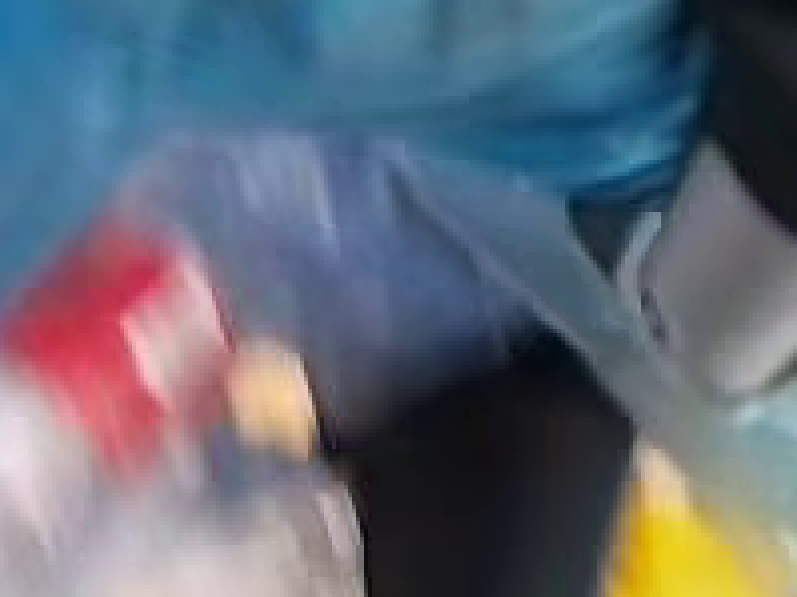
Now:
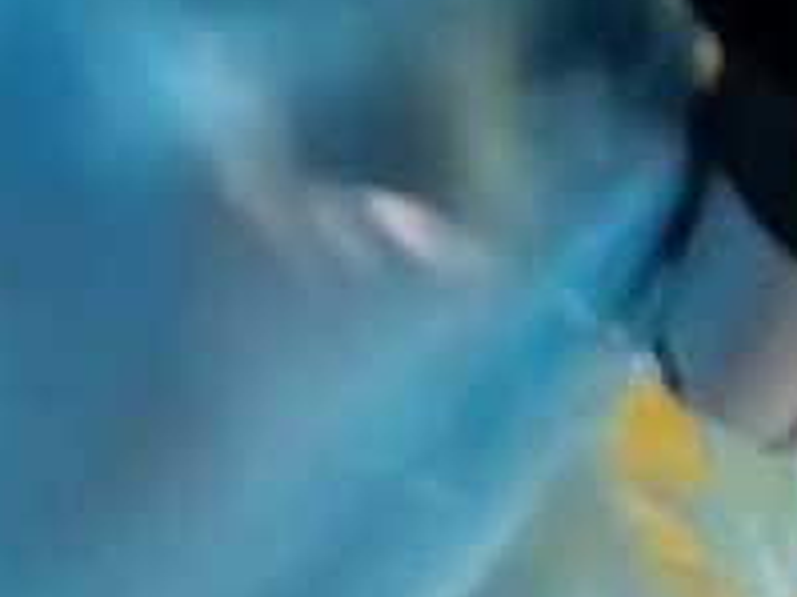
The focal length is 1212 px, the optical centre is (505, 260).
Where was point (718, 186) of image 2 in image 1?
on the gripper
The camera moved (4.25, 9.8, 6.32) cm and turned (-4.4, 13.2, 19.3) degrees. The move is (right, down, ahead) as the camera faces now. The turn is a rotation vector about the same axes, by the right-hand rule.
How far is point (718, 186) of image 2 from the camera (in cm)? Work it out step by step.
In image 1: it moves with the camera, so can't triangulate
Estimated depth ≈ 8.8 cm
